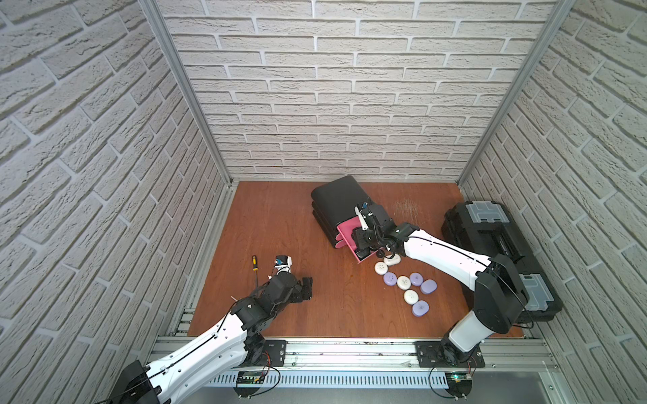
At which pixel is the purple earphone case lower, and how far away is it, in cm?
(420, 307), 82.6 cm
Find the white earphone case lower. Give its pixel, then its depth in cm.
(410, 297), 85.3 cm
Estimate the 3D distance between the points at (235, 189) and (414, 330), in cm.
99.5
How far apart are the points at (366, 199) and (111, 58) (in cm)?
82.5
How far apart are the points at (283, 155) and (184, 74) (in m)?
0.47
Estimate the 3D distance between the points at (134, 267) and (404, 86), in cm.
104.5
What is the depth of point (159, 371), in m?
0.45
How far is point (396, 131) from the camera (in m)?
1.06
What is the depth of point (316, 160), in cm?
117.9
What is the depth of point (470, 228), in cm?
86.1
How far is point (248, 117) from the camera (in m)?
1.00
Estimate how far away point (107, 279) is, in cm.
59.5
